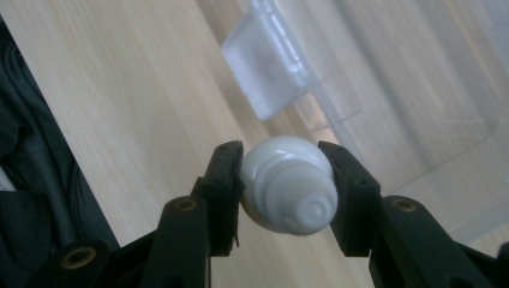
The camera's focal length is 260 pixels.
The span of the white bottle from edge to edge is 2.7 cm.
